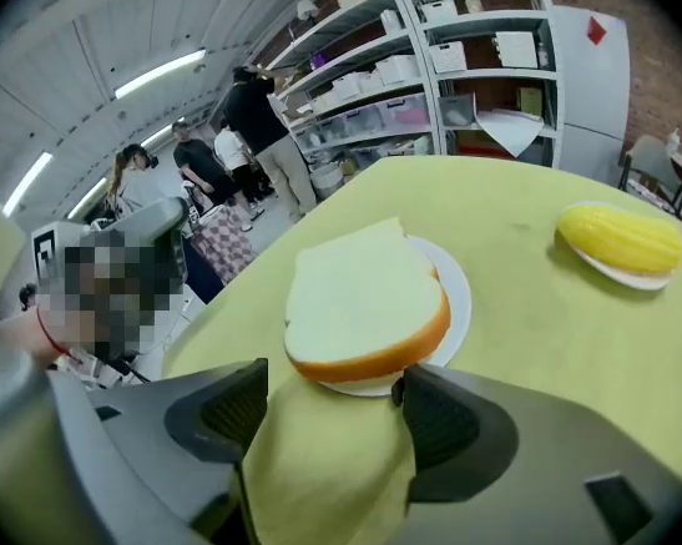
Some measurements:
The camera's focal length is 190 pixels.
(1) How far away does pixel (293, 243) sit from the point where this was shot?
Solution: Approximately 274 millimeters.
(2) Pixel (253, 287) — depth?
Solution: Somewhere near 233 millimeters.
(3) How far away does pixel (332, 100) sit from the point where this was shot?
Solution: 1645 millimeters or so.
